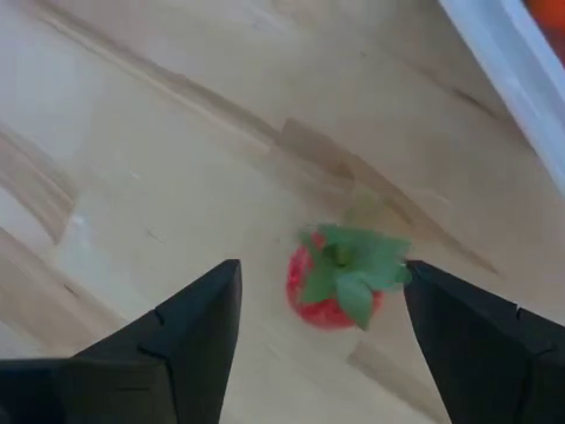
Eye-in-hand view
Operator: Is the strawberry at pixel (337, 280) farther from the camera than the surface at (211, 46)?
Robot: no
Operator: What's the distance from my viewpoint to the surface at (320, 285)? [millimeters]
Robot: Somewhere near 130 mm.
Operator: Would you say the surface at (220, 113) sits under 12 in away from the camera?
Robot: yes
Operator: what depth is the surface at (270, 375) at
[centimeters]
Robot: About 16.1 cm.
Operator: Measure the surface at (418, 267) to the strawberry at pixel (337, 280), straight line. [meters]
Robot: I'd say 0.034 m.
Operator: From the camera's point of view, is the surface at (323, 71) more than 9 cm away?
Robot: yes
